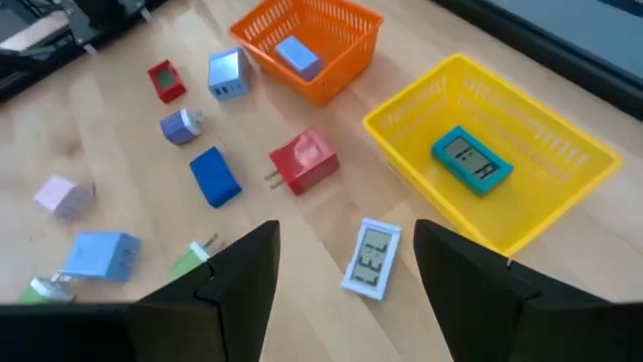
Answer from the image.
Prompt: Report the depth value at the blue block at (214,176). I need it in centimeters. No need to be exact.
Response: Close to 34 centimeters.

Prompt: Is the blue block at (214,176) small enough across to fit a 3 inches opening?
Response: Yes

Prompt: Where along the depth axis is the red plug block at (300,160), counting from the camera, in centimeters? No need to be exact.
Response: It's roughly 32 centimeters from the lens.

